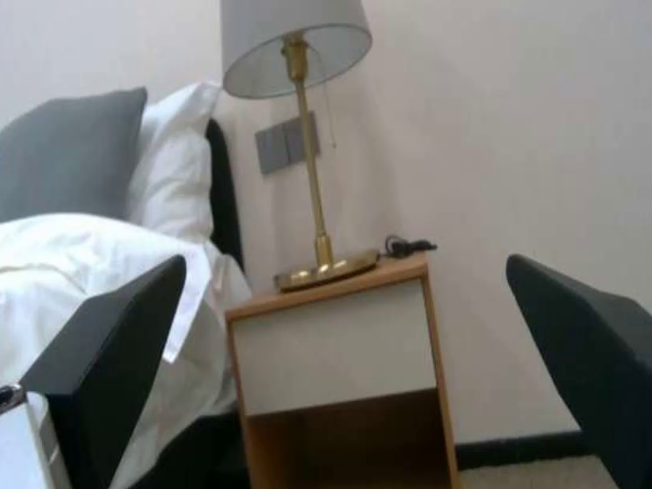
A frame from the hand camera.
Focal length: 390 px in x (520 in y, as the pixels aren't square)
Tell me if the point at (256, 210) is nearer to the camera than 50 centimeters. Reply YES or NO.
NO
What distance separates the point at (519, 164) from the camera? Give it in centimetres. Roughly is fine. Digits only.
94
Estimate, in the real 3D scene, the distance from the point at (342, 232) to the point at (318, 255). Give it in centimetres. Roughly is fine. Digits only.
21
